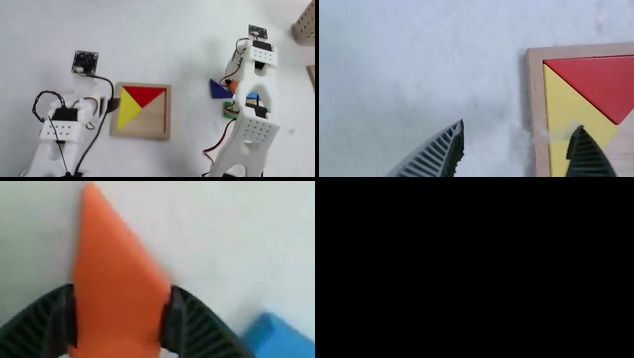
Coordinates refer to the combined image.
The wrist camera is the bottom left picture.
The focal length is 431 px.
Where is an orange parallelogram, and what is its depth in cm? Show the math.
Pixel: (114, 251)
Endpoints: (74, 302), (162, 313)
Span in the image = √((162 − 74)² + (313 − 302)²) = 89 px
Physical span ≈ 2.4 cm
Distance from the camera = focal length × physical span ÷ span in the image = 431 × 2.4 ÷ 89 = 11.6 cm
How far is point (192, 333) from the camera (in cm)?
10.1
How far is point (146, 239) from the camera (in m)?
0.115
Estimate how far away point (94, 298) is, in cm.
11.8
